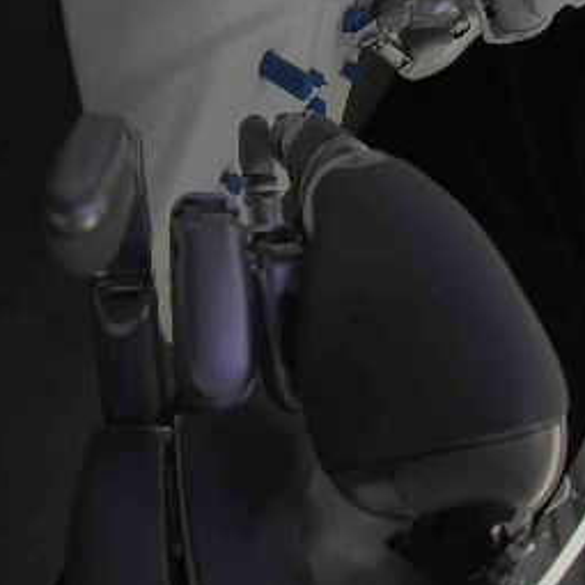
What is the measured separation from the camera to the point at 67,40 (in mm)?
89

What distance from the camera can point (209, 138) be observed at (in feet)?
0.59

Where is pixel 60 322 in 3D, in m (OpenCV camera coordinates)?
(-0.143, 0.023, 0.168)

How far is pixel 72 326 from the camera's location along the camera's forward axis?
18.0 cm

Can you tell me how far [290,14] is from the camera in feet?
0.59

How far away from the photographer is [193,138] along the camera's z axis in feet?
0.55

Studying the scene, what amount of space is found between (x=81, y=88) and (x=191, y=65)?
57mm

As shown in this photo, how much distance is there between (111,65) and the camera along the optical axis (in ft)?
0.36

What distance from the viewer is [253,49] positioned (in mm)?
166

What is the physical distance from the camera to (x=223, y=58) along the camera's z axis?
0.491 ft

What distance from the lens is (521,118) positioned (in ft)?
2.10

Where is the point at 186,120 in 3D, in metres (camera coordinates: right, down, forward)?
(-0.060, -0.072, 0.153)

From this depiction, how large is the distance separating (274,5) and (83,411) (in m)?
0.30

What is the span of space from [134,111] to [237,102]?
0.08 metres

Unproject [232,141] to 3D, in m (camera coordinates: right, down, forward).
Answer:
(-0.043, -0.082, 0.203)
